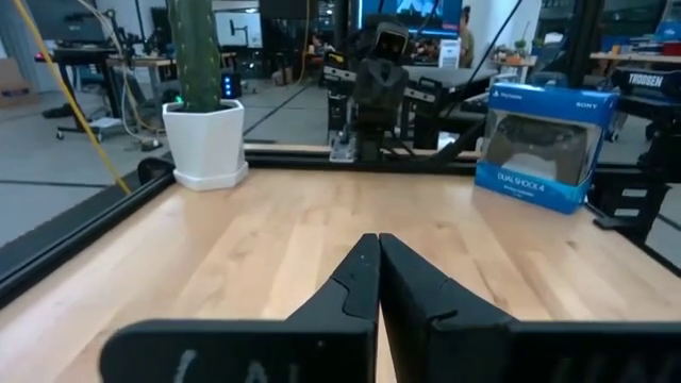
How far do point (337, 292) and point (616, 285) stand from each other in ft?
1.449

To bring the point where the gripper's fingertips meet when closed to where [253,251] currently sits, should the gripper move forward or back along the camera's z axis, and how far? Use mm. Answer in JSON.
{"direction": "forward", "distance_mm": 324}

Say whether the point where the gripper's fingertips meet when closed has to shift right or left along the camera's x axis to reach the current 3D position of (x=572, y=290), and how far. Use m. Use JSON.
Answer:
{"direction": "right", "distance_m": 0.238}

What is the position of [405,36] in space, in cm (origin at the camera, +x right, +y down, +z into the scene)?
(9.1, -22.9, 49.7)

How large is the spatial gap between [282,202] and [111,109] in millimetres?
4965

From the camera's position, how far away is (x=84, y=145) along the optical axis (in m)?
3.806

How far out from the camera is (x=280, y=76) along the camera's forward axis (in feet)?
18.520

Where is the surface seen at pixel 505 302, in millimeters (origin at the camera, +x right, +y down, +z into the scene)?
(166, 110, 350)

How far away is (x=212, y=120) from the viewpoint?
1.814 feet

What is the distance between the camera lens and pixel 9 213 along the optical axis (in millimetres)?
2303

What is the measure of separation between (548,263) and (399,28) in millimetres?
381

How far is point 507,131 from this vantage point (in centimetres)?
59.3

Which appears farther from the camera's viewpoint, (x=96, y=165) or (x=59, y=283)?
(x=96, y=165)

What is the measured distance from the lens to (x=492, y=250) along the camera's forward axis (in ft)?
1.445

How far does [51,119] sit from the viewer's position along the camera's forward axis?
15.930 feet

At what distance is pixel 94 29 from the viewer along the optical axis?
3.698m

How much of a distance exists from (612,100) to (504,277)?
1.040 ft

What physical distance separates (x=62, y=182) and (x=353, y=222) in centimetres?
331.5

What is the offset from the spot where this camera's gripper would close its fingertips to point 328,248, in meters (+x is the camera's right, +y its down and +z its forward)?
(-0.029, 0.049, 0.331)

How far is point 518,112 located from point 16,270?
700mm

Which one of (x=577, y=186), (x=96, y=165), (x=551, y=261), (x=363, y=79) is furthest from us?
(x=96, y=165)

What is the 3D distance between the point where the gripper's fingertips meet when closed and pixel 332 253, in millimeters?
326

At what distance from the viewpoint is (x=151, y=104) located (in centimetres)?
444.4

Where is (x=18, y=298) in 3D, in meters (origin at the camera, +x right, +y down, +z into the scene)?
(-0.330, 0.105, 0.347)

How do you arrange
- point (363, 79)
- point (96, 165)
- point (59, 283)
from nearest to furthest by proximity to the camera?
point (59, 283)
point (363, 79)
point (96, 165)

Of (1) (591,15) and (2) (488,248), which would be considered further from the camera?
(1) (591,15)

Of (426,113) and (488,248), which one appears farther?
(426,113)
